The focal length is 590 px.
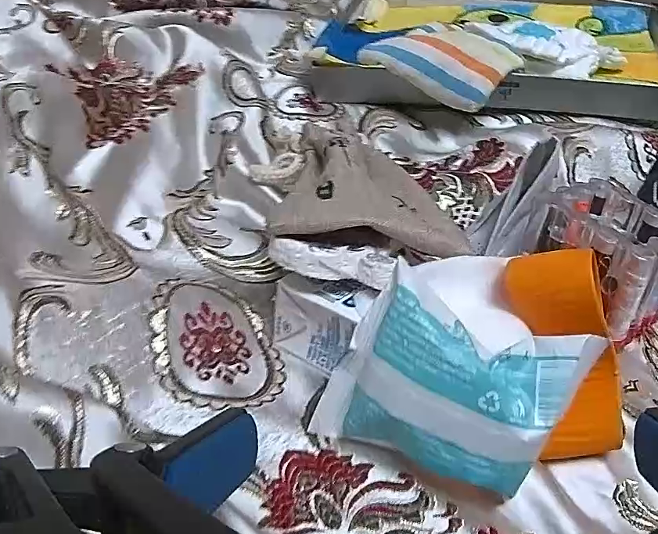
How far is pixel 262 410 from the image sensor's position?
0.787 feet

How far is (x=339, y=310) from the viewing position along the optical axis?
0.860ft

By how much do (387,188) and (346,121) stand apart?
17.5cm

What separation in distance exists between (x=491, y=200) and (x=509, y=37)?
0.215m

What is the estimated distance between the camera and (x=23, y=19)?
18.89 inches

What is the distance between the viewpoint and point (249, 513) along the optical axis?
20.1 cm

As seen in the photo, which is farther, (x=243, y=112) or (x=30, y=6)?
(x=30, y=6)

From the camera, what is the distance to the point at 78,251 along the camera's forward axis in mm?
299

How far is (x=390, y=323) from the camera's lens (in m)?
0.203

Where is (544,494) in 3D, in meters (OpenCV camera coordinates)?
(0.087, 0.096, 0.220)

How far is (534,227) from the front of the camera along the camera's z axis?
0.305 meters

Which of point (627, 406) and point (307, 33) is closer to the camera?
point (627, 406)

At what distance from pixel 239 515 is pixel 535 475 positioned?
0.125m

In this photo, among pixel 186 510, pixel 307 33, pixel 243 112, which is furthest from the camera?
pixel 307 33

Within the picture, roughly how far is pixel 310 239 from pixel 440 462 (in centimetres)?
11.8

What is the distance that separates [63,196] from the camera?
0.321m

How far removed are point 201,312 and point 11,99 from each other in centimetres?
19.2

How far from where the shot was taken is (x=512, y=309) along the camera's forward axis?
25.4 cm

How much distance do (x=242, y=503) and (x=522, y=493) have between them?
0.372ft

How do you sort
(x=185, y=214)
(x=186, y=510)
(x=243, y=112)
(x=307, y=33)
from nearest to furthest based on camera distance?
(x=186, y=510), (x=185, y=214), (x=243, y=112), (x=307, y=33)

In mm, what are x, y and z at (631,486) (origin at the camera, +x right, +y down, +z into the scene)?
(131, 99, 222)

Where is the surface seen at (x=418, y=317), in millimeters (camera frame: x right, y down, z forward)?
(30, 17, 197)

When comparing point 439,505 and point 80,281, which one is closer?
point 439,505
